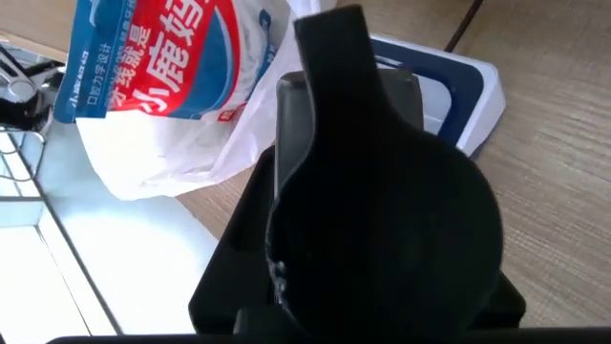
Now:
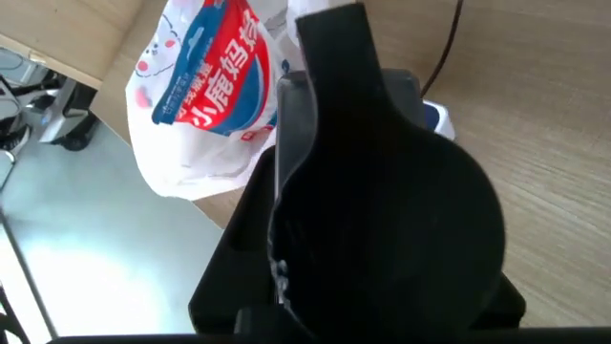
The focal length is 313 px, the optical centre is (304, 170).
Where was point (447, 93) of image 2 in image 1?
[493, 39]
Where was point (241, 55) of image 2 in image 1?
[192, 10]
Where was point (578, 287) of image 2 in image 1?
out of view
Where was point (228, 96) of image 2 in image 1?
[183, 70]
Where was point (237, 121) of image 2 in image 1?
[203, 101]
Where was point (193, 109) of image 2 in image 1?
[135, 92]
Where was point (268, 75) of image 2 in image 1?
[238, 35]
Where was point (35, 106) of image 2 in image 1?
[51, 85]
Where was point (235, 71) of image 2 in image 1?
[187, 33]
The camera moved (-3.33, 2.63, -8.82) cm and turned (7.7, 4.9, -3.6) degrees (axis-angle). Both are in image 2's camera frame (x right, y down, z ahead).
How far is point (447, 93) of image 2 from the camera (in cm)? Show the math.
Match in image 1: (493, 39)
Lens distortion: small
With the camera's turn undone = (493, 39) rotated by (-7.7, -4.9, 3.6) degrees = (457, 101)
Disparity in x = 457 - 447 = 10 px
Pixels from centre = 457 - 304 = 153 px
Depth = (focal length * move right - pixels from centre * move ahead) / disparity = (313 * (-3.33) - 153 * (-8.82)) / 10 = (-1042.29 - (-1349.46)) / 10 = 307.17 / 10 = 30.7 cm
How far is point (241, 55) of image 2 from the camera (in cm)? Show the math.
Match in image 1: (192, 10)
Lens distortion: small
With the camera's turn undone = (192, 10) rotated by (-7.7, -4.9, 3.6) degrees = (177, 49)
Disparity in x = 177 - 241 = -64 px
Pixels from centre = 177 - 304 = -127 px
Depth = (focal length * move right - pixels from centre * move ahead) / disparity = (313 * (-3.33) - (-127) * (-8.82)) / (-64) = (-1042.29 - 1120.14) / (-64) = -2162.43 / (-64) = 33.8 cm
